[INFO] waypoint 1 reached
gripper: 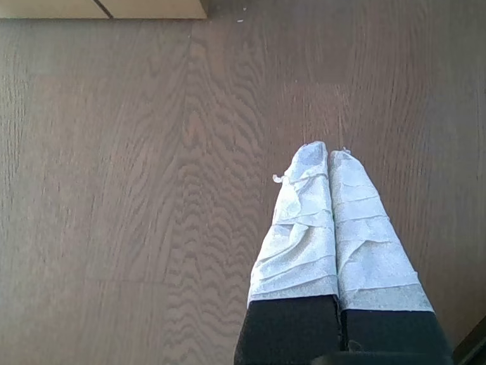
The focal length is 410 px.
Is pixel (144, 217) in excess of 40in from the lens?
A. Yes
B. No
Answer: B
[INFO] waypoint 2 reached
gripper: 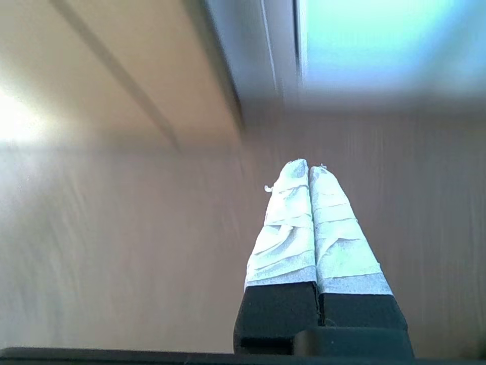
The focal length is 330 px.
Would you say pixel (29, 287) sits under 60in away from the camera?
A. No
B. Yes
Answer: B
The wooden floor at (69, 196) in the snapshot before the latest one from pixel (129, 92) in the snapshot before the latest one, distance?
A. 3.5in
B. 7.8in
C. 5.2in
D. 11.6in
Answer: B
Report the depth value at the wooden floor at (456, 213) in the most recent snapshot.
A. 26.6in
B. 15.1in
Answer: A
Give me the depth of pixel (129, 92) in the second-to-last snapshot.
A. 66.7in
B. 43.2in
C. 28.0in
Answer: C
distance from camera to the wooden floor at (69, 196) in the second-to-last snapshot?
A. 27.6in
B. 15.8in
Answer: A
